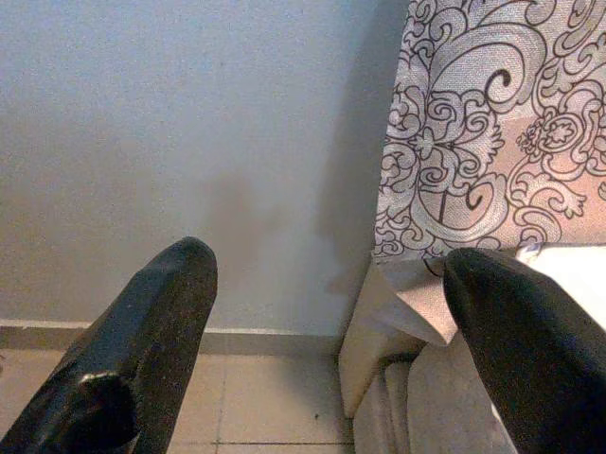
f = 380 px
- From the viewpoint of this shot, is the point at (584, 92) under 0.6 metres away? Yes or no?
= Yes
- Give me the range from the camera to the point at (167, 81). Give it in m. Number only.
= 0.430
- how much further is the point at (544, 127) than the point at (67, 356) from the cam
Give it in m. Number only.
= 0.244
- At what distance from the camera does the point at (75, 239) appear? Give it in m. Number only.
= 0.598
- which is deeper the point at (69, 148) or the point at (497, 61)
= point at (69, 148)
- Now find how far the point at (75, 239) is from the point at (69, 148). Give it in m. Number only.
= 0.174
- dist the point at (67, 356) to the point at (584, 92)? Give it in m. Number only.
= 0.367
